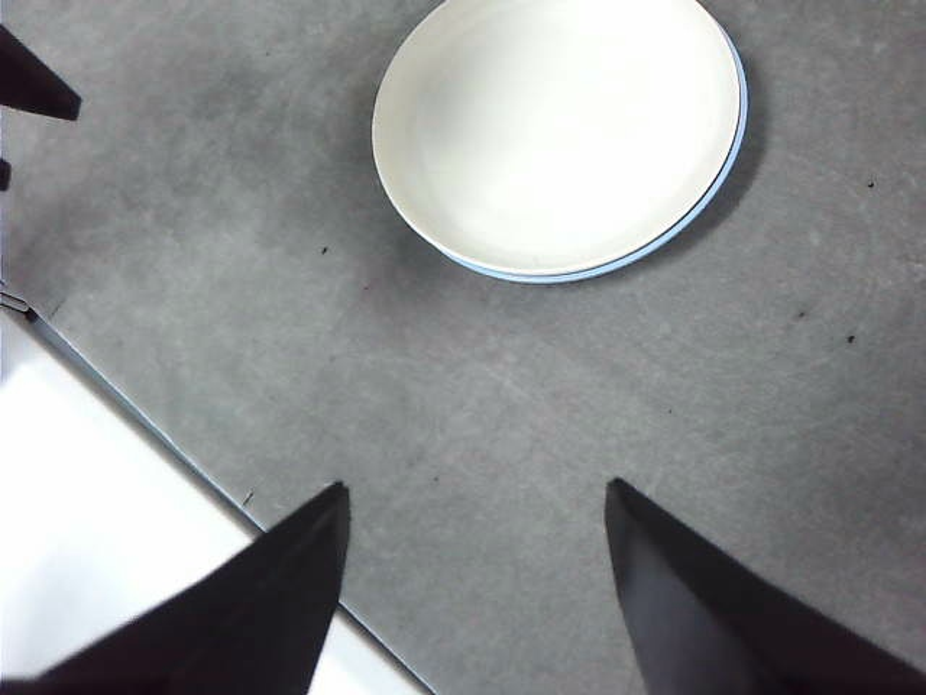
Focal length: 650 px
how much further does the gripper need to advance to be level with the white plate at column 559, row 132
Round it. Use a full sentence.
Answer:
Along where the gripper points, the separation between its tips and the white plate at column 559, row 132 is 30 cm.
Give me the side offset to the white plate at column 559, row 132, measured from the fingertips. Round it. Use a full sentence.
Answer:
For the fingers to line up with the white plate at column 559, row 132, the hand should shift 5 cm to the right.
Required end-effector translation to the blue plate at column 724, row 171? Round it. Use a full sentence.
Answer:
The three-part move needed to put the fingertips on the blue plate at column 724, row 171 is 12 cm to the right, 3 cm up and 23 cm forward.
For the hand to aim right at the white plate at column 559, row 132, up or down according to its camera? Use a full sentence.
Answer:
In the camera picture, the jaws need to travel toward the white plate at column 559, row 132 by going up.
